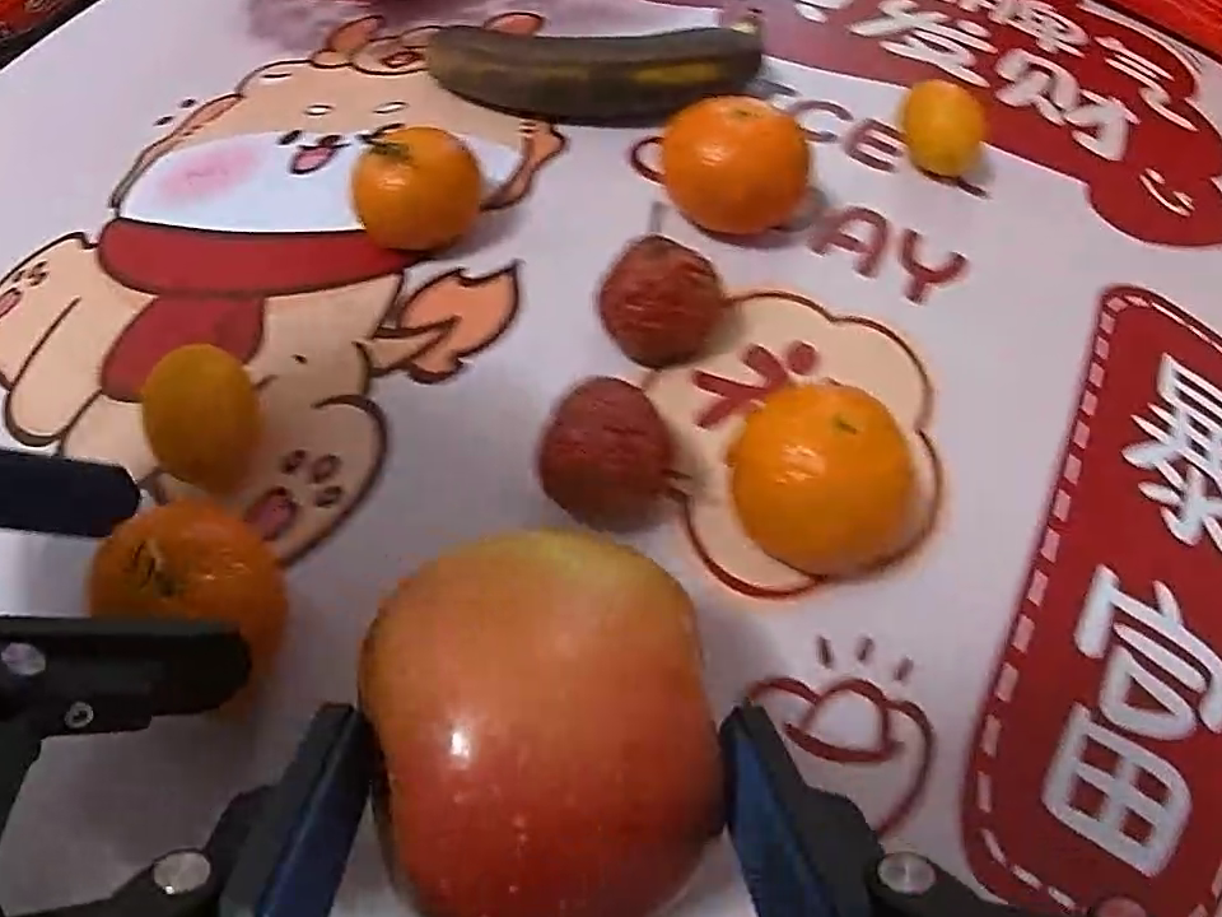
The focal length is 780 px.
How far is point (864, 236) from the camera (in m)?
0.218
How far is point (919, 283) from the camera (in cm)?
20.7
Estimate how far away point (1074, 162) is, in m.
0.237
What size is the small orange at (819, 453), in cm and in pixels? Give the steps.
Real span: about 4.0 cm
Opposite edges: (811, 383), (833, 574)
Apparent span = sqrt((833 - 811)^2 + (574 - 383)^2) = 192 px
